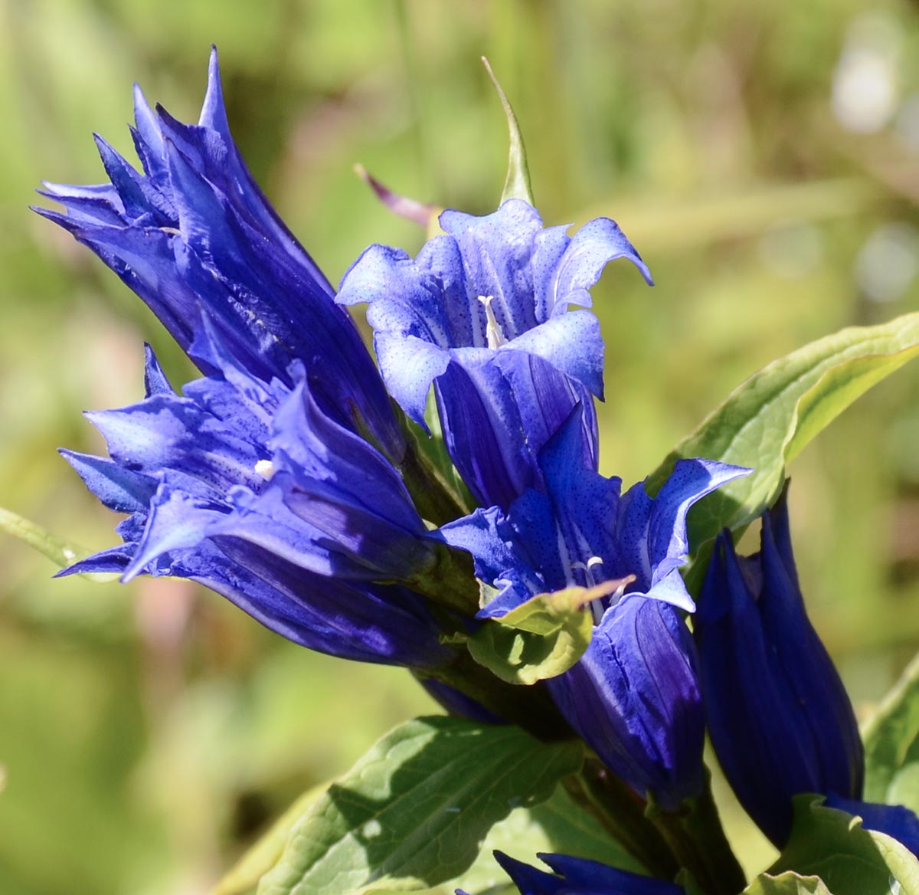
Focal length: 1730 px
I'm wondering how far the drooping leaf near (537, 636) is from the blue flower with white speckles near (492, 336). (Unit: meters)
0.036

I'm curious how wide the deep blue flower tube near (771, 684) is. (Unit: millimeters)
16

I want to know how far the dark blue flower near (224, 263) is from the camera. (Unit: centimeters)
18.5

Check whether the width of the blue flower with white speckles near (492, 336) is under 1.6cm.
Nope.

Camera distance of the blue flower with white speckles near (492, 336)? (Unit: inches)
7.7

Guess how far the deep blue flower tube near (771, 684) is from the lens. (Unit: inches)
8.0

